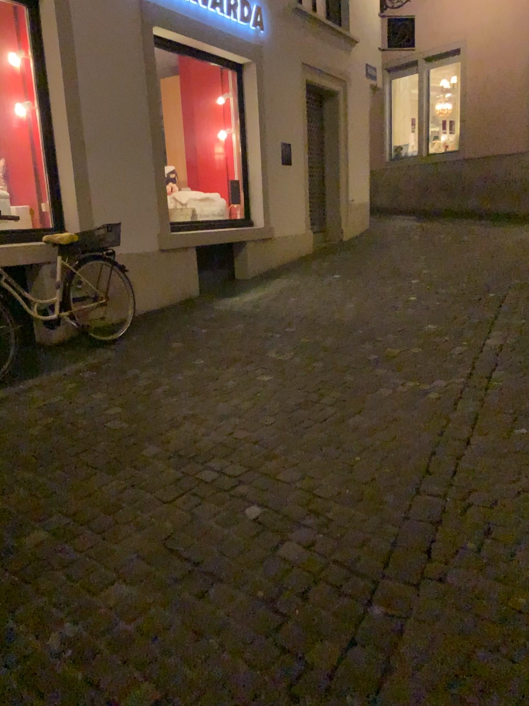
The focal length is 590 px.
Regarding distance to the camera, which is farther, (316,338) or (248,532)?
(316,338)

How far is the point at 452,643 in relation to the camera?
1704 millimetres

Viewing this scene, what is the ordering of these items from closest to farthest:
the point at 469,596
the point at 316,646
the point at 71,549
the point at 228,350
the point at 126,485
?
the point at 316,646 → the point at 469,596 → the point at 71,549 → the point at 126,485 → the point at 228,350

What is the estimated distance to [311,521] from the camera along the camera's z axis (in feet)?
7.64

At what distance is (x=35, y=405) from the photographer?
3.53 metres

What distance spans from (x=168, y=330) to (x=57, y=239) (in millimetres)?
1142

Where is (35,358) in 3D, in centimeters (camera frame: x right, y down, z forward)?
(-168, 4, 428)

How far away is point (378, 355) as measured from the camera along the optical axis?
4.13 meters

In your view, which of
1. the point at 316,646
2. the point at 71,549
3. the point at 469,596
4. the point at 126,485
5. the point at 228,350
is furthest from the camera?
the point at 228,350

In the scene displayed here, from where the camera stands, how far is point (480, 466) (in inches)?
103

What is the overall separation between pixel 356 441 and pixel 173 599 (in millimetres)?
1303

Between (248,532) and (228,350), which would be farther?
(228,350)

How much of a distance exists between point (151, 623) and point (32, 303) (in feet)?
9.80

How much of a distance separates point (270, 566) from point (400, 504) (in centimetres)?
63

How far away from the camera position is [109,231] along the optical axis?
15.9 ft

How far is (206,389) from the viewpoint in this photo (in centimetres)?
366

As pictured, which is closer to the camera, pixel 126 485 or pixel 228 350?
pixel 126 485

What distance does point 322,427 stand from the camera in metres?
3.10

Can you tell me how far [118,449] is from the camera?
294 centimetres

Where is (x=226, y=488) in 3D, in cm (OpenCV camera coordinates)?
(-17, 59, 258)

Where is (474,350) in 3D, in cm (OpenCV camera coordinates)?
(148, -2, 412)

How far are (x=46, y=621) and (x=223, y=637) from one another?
587mm

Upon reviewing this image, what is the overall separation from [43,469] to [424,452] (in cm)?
182
